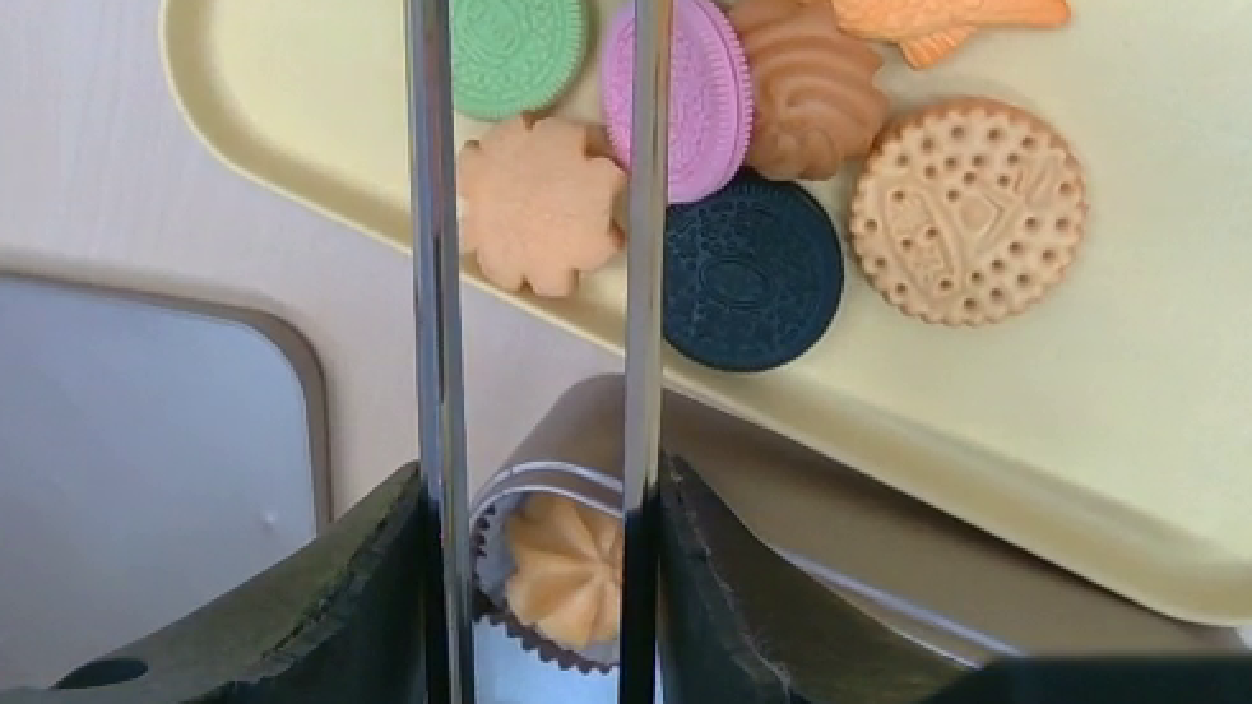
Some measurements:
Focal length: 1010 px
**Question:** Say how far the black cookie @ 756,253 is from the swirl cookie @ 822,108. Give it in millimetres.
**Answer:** 37 millimetres

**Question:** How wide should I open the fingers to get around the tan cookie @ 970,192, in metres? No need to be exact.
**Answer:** 0.05 metres

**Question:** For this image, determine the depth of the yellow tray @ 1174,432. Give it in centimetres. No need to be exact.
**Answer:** 22 centimetres

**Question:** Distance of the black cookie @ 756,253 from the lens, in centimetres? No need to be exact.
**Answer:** 23 centimetres

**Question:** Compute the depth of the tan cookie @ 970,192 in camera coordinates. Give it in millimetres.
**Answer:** 211 millimetres

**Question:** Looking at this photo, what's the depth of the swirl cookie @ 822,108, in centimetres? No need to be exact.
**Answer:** 20 centimetres

